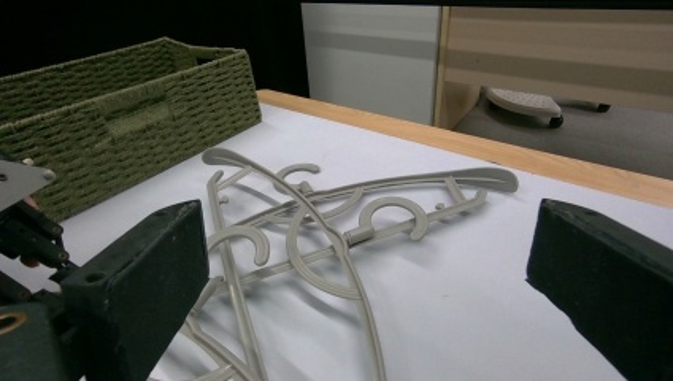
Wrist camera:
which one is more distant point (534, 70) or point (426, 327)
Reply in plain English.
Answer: Point (534, 70) lies farther out.
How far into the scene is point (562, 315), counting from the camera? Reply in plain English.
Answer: It's roughly 260mm from the lens.
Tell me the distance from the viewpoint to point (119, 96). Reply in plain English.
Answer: About 418mm from the camera.
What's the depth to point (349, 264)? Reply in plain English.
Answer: Roughly 301mm.
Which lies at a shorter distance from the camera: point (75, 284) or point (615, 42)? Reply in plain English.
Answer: Pretty sure it's point (75, 284).
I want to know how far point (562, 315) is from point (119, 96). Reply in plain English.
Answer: About 509mm apart.
